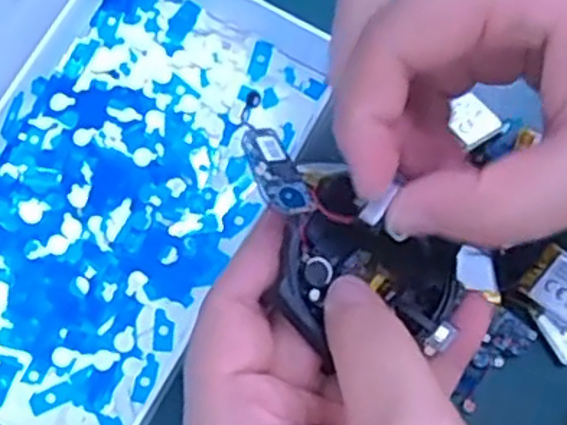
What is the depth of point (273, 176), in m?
0.21
